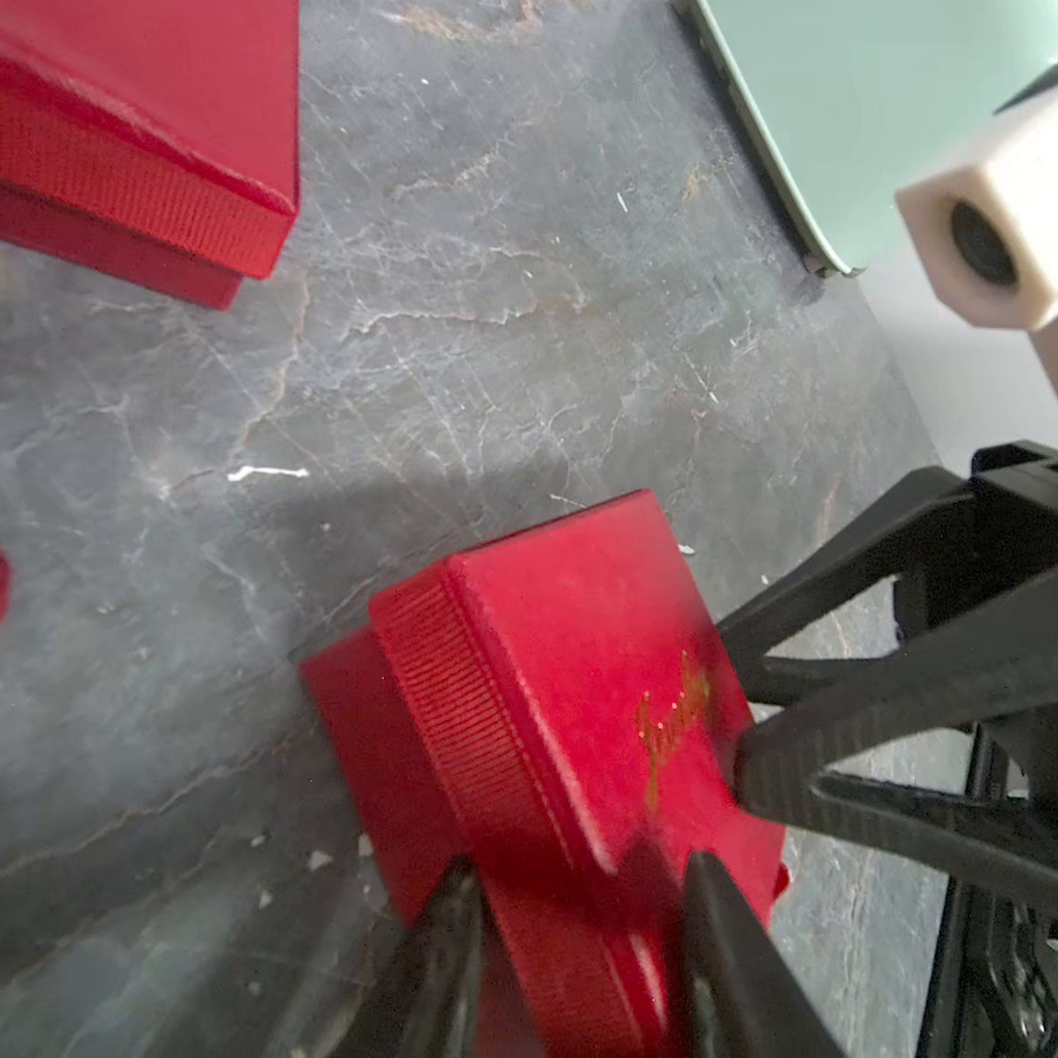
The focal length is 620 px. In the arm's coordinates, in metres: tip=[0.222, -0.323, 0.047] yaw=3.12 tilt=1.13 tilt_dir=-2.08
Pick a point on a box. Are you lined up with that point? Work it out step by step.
Box: pixel (563, 680)
Spot straight below the gripper: (580, 861)
Error right in the picture ≈ -0.011 m
Error up in the picture ≈ 0.023 m
Picture right, in the arm's axes = (cos(yaw), sin(yaw)) = (cos(3.12), sin(3.12)) = (-1.000, 0.022)
Picture up, in the arm's axes = (-sin(yaw), cos(yaw)) = (-0.022, -1.000)
Move = error right * picture right + error up * picture up = -0.011 * (-1.000, 0.022) + 0.023 * (-0.022, -1.000) = (0.010, -0.023) m
Target = tip + move = (0.222, -0.323) + (0.010, -0.023) = (0.232, -0.346) m
Distance to move = sqrt(0.010^2 + (-0.023)^2) = 0.025 m
Lined up (within 0.02 m)? 0.025 >= 0.02, so no
